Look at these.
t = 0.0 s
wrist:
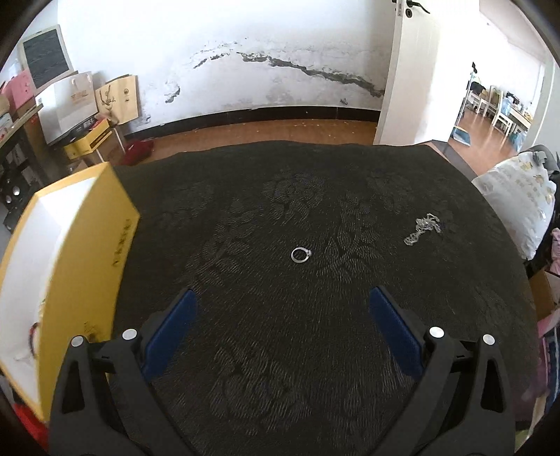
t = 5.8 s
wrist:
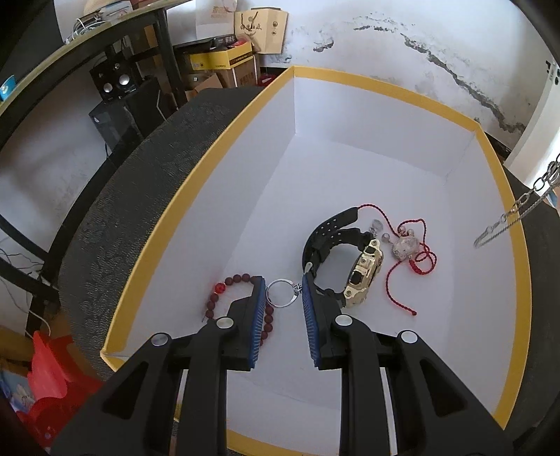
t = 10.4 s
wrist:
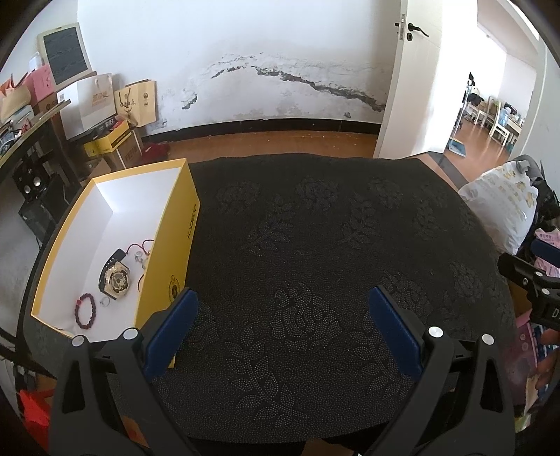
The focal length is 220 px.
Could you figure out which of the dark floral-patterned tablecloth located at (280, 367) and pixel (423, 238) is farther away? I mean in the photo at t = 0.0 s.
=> Pixel (423, 238).
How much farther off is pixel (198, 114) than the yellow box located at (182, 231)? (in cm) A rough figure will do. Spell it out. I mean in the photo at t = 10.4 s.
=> One hundred nine centimetres.
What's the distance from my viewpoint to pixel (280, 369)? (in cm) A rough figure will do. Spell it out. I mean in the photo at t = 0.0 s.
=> Seventeen centimetres.
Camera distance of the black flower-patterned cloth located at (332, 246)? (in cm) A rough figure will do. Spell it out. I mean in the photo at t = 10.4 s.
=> Thirty-five centimetres.
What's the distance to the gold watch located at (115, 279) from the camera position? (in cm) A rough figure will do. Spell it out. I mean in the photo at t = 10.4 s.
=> Twenty-six centimetres.
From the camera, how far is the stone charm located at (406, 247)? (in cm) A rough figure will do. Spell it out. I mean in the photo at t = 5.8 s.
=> Nineteen centimetres.
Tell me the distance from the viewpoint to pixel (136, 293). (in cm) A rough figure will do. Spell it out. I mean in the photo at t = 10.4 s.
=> Twenty-eight centimetres.
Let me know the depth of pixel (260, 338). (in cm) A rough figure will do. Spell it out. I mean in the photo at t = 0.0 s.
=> Nineteen centimetres.
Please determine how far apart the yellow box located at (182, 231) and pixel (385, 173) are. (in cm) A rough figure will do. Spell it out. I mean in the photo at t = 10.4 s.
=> Forty-eight centimetres.
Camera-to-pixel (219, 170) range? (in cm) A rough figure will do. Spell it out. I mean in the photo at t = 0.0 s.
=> Thirty-four centimetres.
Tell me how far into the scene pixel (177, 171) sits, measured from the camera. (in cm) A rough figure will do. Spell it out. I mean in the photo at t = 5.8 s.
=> Twenty-seven centimetres.
